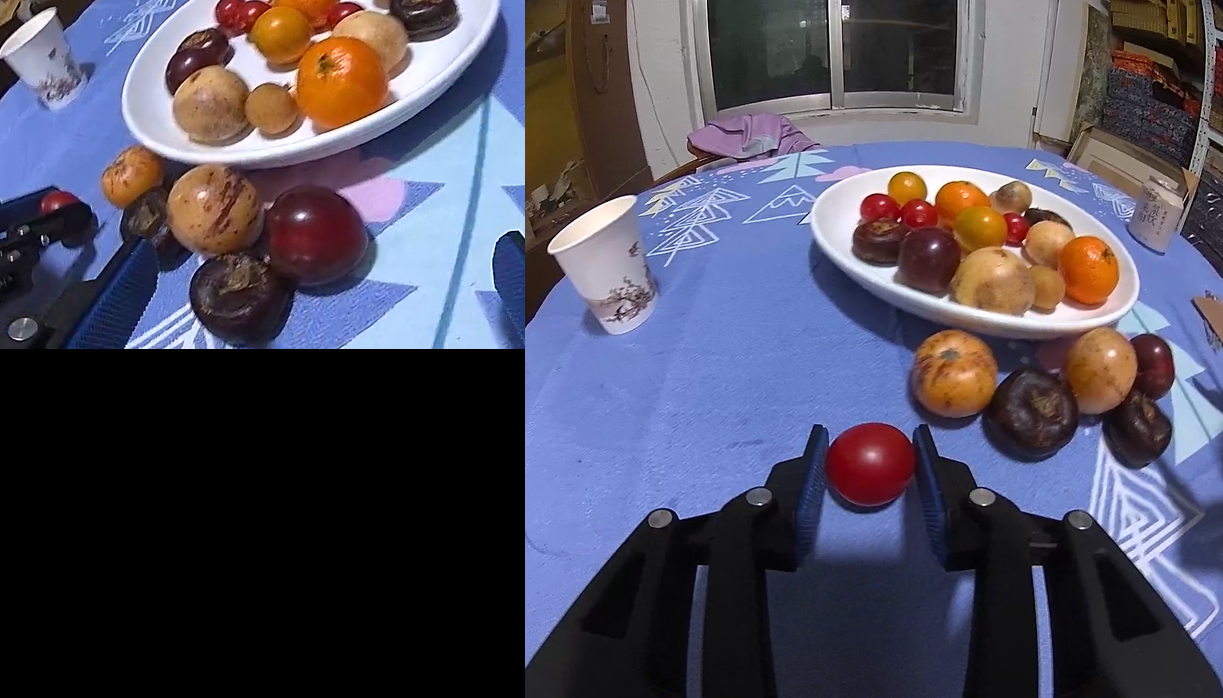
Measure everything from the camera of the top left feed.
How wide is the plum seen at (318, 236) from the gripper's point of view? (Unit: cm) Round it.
Looks like 4cm.
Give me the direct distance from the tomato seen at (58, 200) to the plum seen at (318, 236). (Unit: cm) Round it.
I'd say 17cm.
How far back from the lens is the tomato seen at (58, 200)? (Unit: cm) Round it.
Estimated at 22cm.
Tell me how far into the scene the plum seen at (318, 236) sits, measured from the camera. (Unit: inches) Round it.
The depth is 6in.
